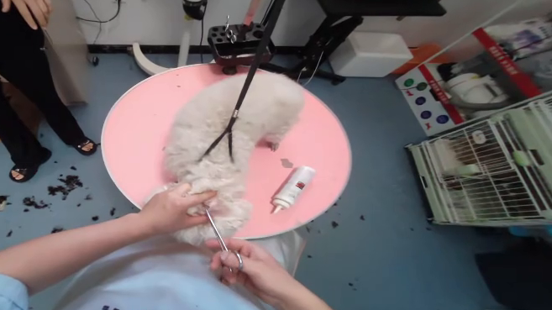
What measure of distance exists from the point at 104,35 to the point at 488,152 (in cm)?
248.3

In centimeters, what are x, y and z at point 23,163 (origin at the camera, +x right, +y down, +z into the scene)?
(-134.5, 6.3, 109.0)

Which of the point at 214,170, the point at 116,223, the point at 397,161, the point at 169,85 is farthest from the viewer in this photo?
the point at 397,161

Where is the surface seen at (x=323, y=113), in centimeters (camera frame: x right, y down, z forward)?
(13.6, -17.6, 92.5)

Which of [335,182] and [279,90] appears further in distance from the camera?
[335,182]

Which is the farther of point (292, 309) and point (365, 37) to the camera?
point (365, 37)

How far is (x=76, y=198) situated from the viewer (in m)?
1.227

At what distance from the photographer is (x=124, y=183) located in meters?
0.593

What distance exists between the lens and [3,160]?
3.801 feet

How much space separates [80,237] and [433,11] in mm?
1962

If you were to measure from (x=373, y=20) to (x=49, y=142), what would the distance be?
7.663 feet

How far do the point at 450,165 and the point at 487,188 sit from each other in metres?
0.556

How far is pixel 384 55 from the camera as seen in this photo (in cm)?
221.5

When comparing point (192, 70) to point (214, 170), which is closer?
point (214, 170)

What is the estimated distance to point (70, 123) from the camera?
1.125m

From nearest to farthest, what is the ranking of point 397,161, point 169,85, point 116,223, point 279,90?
1. point 116,223
2. point 279,90
3. point 169,85
4. point 397,161

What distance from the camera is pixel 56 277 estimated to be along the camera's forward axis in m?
0.250

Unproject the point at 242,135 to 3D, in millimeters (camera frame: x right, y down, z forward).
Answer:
(-61, -49, 487)

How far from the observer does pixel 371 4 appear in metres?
1.513

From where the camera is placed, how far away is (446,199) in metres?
2.011

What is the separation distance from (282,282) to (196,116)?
1.193ft

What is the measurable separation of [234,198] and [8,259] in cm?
33.6

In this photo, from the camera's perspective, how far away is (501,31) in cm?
200.3
